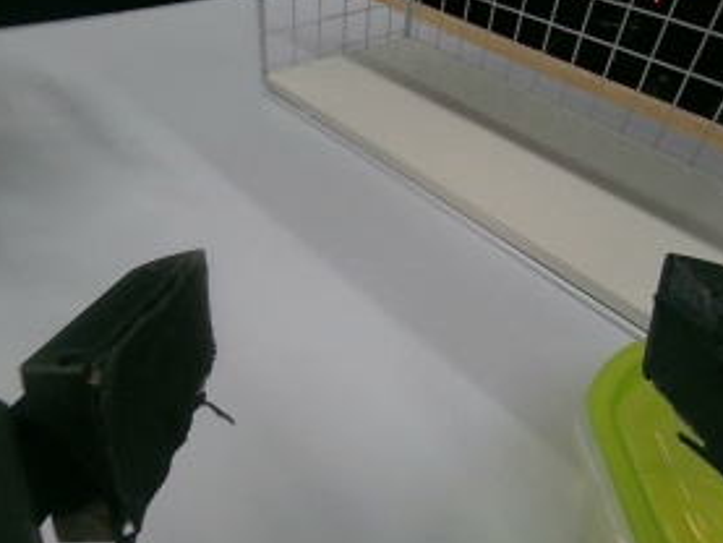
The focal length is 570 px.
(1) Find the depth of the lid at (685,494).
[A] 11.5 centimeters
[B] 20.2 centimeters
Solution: [B]
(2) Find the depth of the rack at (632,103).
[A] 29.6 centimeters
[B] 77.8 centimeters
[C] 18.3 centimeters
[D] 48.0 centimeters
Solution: [D]
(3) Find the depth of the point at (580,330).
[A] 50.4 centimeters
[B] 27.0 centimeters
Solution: [B]
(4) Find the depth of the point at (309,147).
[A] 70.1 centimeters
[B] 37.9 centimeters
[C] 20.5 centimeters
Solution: [B]
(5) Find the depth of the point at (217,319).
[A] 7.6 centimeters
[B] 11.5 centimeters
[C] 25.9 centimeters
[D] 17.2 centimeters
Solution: [C]
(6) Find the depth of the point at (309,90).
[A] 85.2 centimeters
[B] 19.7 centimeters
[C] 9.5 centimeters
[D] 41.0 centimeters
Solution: [D]
